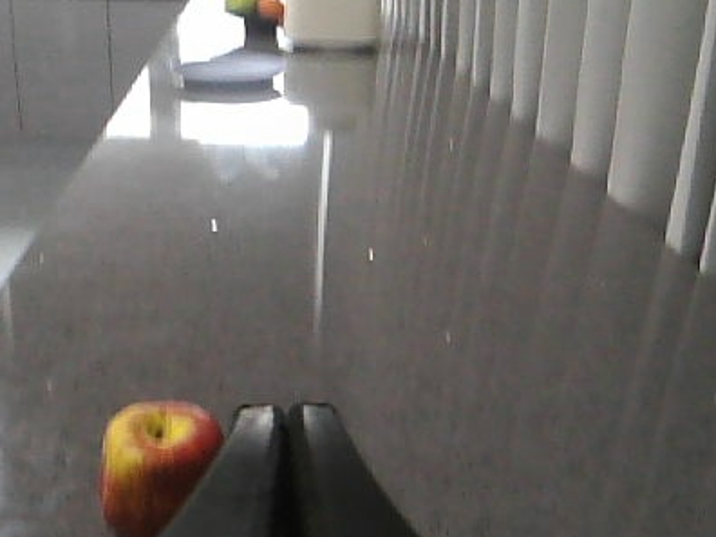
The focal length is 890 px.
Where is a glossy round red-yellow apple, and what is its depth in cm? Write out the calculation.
Pixel: (158, 447)
Edge pixels: (107, 519), (187, 403)
Apparent size = sqrt((187 - 107)^2 + (519 - 403)^2) = 141 px
Actual size: about 7.3 cm
Distance from the camera = focal length * actual size / apparent size = 890 * 7.3 / 141 = 46.1 cm
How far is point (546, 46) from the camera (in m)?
1.375
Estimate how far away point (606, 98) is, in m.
1.199
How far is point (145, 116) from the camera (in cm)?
147.0
